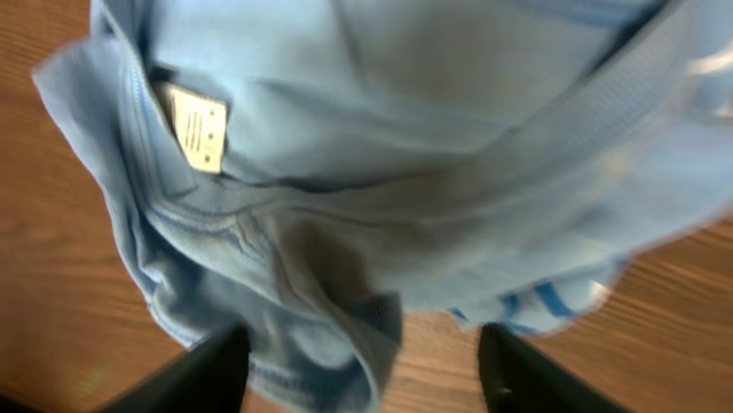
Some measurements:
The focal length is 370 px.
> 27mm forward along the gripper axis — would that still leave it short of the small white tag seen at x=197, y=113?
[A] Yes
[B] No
[A] Yes
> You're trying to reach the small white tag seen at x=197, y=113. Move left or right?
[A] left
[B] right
[A] left
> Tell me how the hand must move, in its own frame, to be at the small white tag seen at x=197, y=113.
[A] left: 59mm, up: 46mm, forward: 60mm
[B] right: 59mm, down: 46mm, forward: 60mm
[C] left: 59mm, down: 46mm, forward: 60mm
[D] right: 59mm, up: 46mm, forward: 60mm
[A] left: 59mm, up: 46mm, forward: 60mm
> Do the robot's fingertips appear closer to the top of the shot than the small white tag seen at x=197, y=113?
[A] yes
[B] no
[B] no
